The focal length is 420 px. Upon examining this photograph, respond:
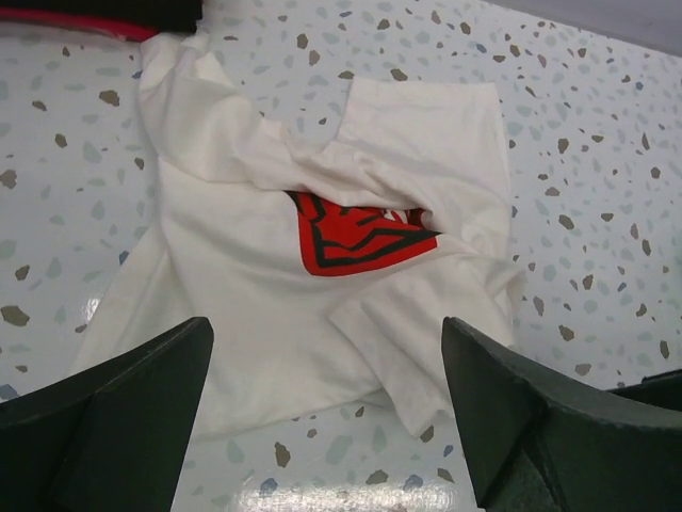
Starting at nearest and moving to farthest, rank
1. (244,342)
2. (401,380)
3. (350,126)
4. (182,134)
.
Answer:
(401,380), (244,342), (182,134), (350,126)

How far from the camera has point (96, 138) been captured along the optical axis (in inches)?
14.21

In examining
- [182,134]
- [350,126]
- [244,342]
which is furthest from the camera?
[350,126]

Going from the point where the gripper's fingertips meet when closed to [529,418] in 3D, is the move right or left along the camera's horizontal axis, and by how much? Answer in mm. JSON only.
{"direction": "right", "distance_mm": 43}

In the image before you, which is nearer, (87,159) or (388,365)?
(388,365)

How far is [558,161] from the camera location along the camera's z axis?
492 millimetres

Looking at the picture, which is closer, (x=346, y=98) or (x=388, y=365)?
(x=388, y=365)

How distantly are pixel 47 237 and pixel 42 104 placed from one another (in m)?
0.12

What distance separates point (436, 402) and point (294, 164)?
23.0cm

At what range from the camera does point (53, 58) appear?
37.2 centimetres

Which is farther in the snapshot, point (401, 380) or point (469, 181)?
point (469, 181)

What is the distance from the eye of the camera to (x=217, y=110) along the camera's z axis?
0.38m

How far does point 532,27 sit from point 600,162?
0.672ft

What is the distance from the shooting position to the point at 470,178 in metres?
0.45

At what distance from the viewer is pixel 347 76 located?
44.9 centimetres

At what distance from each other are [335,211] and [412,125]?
0.531 ft

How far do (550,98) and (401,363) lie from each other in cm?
40.9

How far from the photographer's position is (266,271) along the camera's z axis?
363 mm

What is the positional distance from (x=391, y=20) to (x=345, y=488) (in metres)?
0.49

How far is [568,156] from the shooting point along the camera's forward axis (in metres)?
0.50

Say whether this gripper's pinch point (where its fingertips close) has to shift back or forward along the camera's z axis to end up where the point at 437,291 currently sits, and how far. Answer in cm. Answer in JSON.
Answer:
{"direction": "forward", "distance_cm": 15.4}

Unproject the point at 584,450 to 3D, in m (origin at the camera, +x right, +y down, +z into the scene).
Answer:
(0.036, 0.029, 0.062)

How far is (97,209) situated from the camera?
345 mm

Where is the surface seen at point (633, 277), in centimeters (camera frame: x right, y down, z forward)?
(32.7, 2.1, 47.1)

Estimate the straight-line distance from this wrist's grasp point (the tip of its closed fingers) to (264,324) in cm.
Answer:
21.6

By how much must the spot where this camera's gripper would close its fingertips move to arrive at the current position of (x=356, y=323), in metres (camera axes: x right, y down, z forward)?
(0.015, 0.026, 0.182)

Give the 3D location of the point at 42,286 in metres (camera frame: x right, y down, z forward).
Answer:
(-0.237, 0.021, 0.319)
